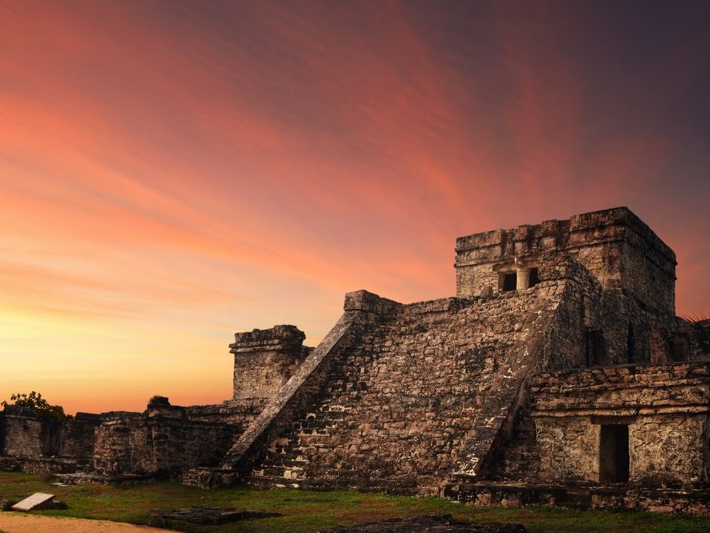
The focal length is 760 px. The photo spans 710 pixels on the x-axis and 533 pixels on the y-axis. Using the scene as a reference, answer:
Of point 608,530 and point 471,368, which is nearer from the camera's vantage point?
point 608,530

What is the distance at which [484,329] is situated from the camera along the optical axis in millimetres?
17236

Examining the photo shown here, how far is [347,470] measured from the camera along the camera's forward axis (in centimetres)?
1464

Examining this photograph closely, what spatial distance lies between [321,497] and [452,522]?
431cm

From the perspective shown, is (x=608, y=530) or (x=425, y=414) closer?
(x=608, y=530)

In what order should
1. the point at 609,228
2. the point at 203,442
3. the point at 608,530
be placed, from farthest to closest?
1. the point at 609,228
2. the point at 203,442
3. the point at 608,530

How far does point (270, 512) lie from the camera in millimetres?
11555

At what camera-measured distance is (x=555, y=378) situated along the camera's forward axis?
11.8 meters

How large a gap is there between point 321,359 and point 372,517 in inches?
308

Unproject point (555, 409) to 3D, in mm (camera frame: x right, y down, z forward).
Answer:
(3082, 2186, 11568)

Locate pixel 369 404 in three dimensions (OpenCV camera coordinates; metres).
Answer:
(0.32, 3.00, 16.55)

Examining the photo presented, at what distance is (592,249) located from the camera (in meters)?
21.9

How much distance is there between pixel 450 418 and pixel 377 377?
3.17 m

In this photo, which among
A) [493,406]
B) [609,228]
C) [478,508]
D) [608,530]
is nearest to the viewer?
[608,530]

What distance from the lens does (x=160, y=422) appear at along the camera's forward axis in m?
17.3

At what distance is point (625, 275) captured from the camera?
21430 mm

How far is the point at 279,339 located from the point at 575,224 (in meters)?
9.71

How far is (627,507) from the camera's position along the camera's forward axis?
9.82 meters

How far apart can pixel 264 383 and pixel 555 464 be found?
1394cm

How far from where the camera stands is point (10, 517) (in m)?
12.0

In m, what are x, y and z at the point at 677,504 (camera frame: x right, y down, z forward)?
(4.07, 3.00, 9.45)

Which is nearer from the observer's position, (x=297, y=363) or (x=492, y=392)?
(x=492, y=392)

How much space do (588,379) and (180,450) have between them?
10.0 m
